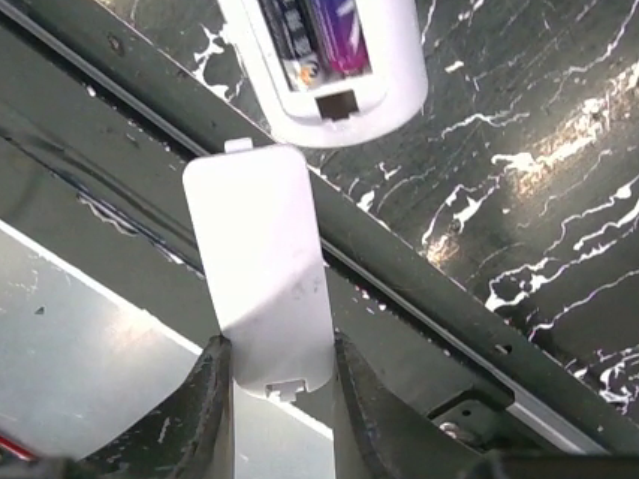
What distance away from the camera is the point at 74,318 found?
419mm

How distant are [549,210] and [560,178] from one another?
0.019 m

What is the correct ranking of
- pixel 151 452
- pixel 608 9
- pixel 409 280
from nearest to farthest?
pixel 151 452 → pixel 608 9 → pixel 409 280

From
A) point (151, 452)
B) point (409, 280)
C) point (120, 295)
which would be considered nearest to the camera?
point (151, 452)

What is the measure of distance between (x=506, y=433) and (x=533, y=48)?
10.39 inches

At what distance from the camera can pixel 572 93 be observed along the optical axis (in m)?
0.291

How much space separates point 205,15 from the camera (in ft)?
0.958

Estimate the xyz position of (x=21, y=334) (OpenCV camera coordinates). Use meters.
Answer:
(-0.228, 0.073, 0.436)

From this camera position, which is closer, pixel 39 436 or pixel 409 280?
pixel 409 280

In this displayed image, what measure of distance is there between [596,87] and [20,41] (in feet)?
0.962

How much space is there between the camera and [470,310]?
37.7 centimetres

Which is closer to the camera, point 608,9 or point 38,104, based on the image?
point 608,9

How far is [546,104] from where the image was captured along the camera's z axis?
11.61 inches

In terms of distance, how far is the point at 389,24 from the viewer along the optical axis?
13.9 cm

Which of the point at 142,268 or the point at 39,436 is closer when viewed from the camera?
the point at 142,268

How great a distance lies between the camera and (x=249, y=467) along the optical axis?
0.230 ft

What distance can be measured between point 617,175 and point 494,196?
62mm

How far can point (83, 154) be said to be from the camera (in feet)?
1.124

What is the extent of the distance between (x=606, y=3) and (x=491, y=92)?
0.060 metres

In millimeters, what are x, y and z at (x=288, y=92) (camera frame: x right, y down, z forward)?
(-8, -37, 151)

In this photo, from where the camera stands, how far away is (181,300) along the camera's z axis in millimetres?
393

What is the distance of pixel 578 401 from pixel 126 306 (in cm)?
32.4

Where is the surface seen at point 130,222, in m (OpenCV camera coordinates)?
(-0.118, -0.011, 0.364)
